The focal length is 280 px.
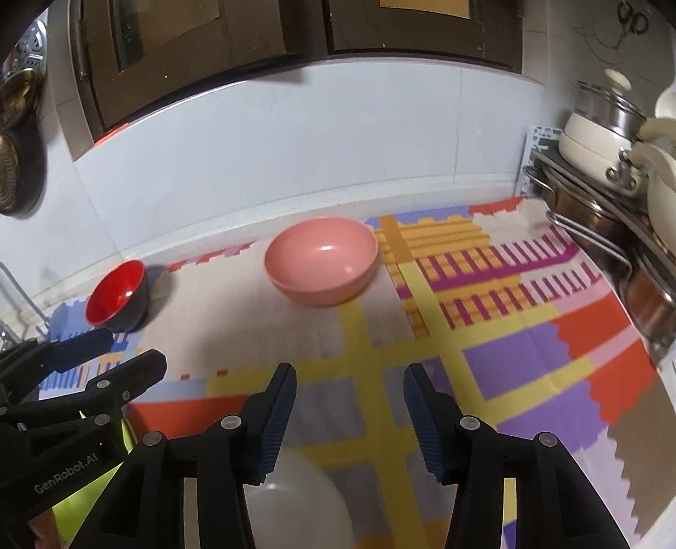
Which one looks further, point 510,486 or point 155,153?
point 155,153

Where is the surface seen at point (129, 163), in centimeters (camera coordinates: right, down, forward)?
(-29.1, -16.0, 28.6)

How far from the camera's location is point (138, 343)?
0.299 metres

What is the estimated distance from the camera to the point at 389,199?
0.400 m

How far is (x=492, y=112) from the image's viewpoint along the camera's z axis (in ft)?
1.081

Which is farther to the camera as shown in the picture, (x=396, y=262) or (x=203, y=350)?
(x=396, y=262)

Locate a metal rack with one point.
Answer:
(22,293)

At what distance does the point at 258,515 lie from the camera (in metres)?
0.156

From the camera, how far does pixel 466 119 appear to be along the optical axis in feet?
1.107

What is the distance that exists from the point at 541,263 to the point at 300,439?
379 millimetres

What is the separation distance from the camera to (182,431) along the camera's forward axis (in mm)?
214

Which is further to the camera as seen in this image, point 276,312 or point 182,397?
point 276,312

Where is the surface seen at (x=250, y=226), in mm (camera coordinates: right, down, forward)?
(-127, -71, 388)

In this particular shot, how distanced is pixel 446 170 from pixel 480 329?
0.850 feet

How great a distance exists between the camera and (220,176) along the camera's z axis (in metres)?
0.342

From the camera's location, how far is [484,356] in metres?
0.241

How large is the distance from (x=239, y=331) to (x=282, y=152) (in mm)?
232

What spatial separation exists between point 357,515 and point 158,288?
395mm
